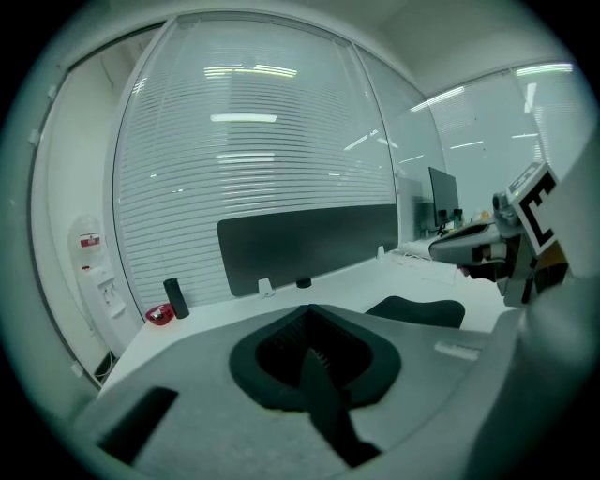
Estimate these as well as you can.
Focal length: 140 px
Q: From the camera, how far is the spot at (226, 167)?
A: Around 37.7 cm.
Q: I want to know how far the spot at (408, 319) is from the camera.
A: About 23.5 cm.
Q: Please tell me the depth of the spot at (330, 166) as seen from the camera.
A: Maybe 51.5 cm.
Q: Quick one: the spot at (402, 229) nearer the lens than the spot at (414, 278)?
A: no
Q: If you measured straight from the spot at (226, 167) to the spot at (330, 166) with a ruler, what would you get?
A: It comes to 37.2 cm.
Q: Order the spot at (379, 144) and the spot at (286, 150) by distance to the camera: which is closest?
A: Going with the spot at (286, 150).
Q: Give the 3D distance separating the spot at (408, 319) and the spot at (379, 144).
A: Around 78.5 cm.
